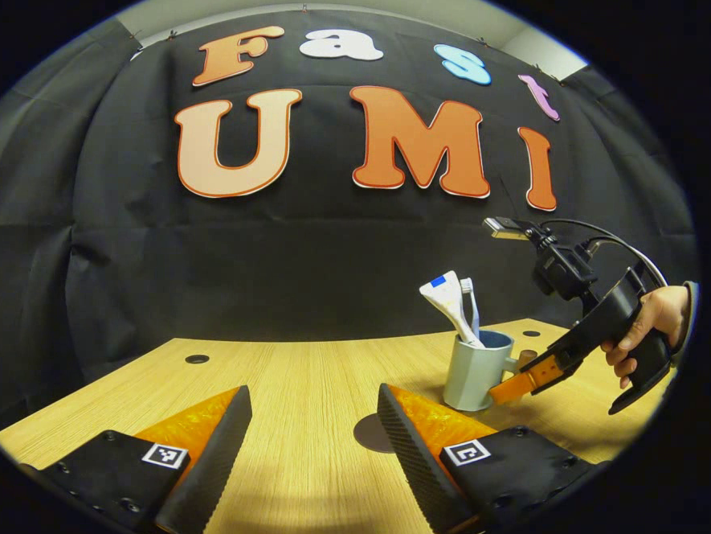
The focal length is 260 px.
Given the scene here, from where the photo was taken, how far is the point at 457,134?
56.2 centimetres

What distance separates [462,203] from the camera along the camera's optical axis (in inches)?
23.68

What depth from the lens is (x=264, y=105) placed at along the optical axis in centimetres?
47.7

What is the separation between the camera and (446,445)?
0.075 meters

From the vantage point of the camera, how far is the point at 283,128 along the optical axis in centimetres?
49.6

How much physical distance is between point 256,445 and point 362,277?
0.451 m

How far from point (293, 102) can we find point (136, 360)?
782 millimetres

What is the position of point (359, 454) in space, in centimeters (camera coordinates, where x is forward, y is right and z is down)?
(21.7, 1.7, 23.6)

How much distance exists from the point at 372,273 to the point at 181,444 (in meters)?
0.552

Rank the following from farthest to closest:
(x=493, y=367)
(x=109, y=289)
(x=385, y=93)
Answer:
(x=385, y=93), (x=109, y=289), (x=493, y=367)

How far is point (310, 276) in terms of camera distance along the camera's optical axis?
574 mm

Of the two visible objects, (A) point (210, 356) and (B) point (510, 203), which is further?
(B) point (510, 203)

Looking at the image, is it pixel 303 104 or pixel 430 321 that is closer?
pixel 303 104

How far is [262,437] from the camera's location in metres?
0.233

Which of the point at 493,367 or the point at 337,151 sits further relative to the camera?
the point at 337,151

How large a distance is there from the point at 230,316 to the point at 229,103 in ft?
2.029

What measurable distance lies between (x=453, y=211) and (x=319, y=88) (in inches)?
19.11

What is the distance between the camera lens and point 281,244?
0.551 m

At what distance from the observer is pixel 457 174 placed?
58.1 centimetres

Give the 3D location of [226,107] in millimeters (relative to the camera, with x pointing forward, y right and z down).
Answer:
(462, -291, -460)

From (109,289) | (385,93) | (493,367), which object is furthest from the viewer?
(385,93)

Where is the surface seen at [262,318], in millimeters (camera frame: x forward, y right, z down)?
(574, -221, 141)

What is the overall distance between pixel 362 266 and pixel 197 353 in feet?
1.488
